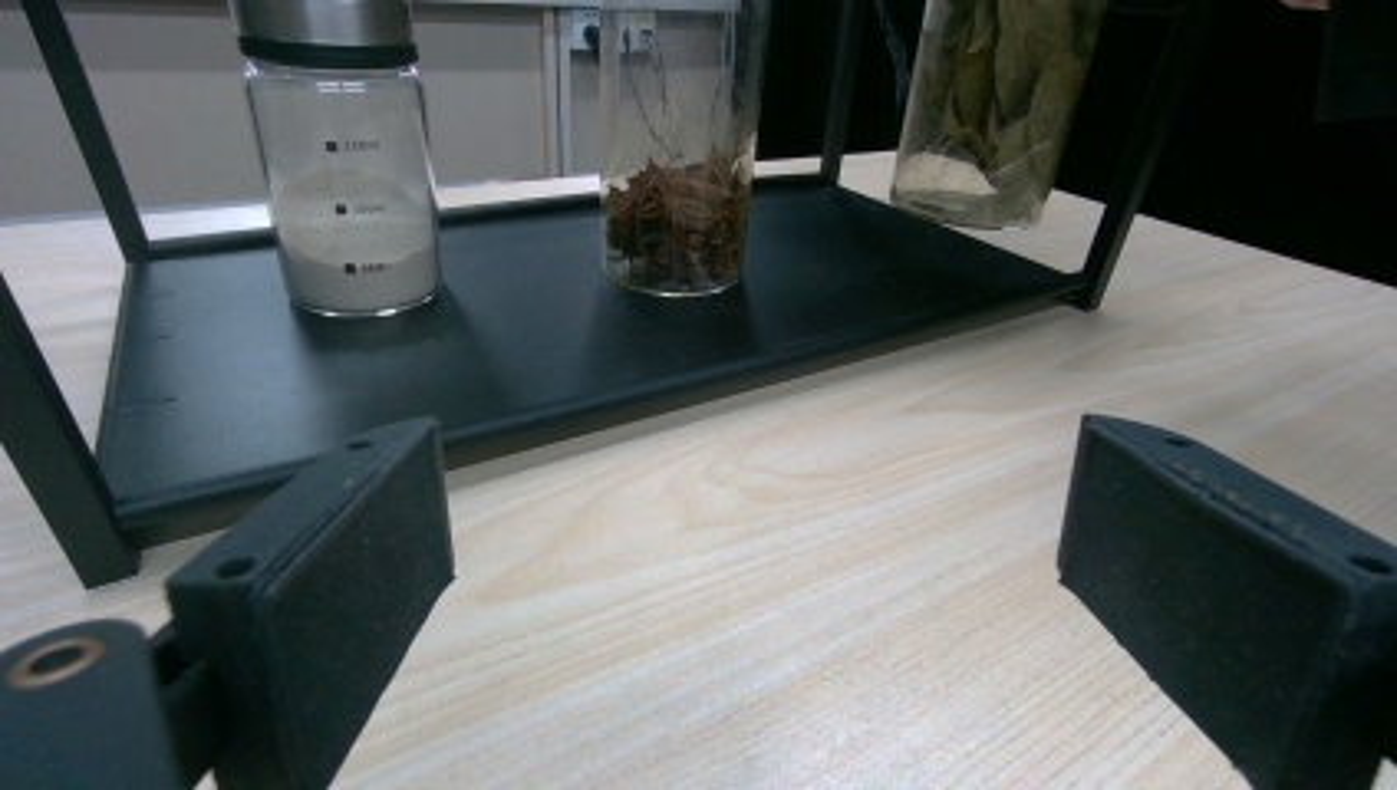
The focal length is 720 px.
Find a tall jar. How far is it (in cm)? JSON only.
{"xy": [1006, 47], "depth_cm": 26.0}
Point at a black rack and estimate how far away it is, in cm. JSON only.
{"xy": [541, 357], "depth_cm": 25.6}
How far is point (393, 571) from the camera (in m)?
0.08
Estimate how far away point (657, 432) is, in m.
0.23
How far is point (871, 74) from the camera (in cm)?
143.1
